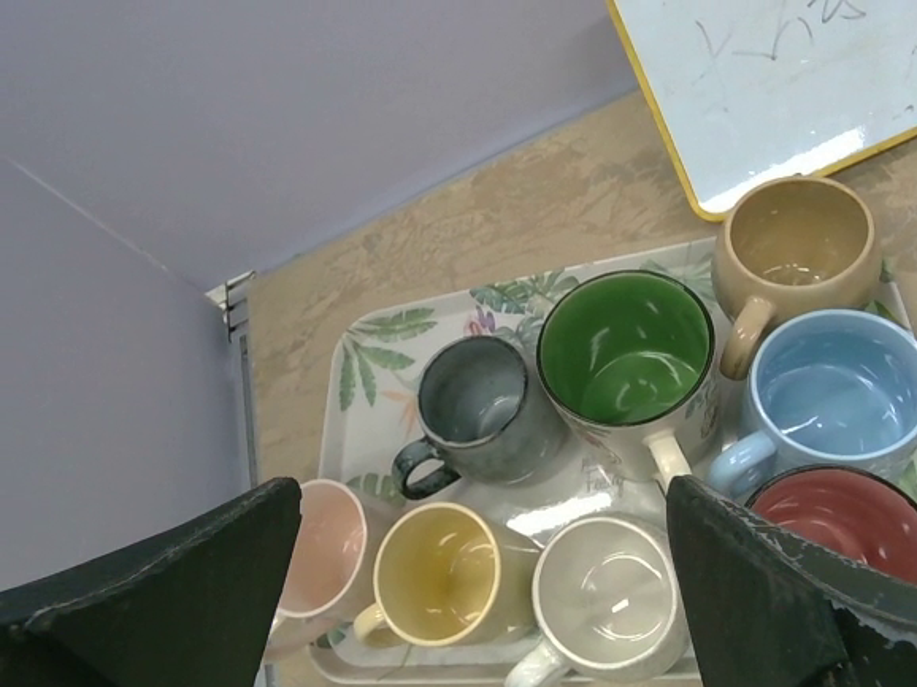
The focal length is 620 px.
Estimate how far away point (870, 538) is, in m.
0.309
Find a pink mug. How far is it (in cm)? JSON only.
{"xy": [844, 508], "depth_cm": 30.8}
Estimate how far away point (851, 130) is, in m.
0.452
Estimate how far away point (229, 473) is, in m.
0.594
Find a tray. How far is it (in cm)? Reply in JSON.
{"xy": [386, 348], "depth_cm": 55.8}
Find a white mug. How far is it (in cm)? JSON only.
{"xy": [608, 606], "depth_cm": 40.2}
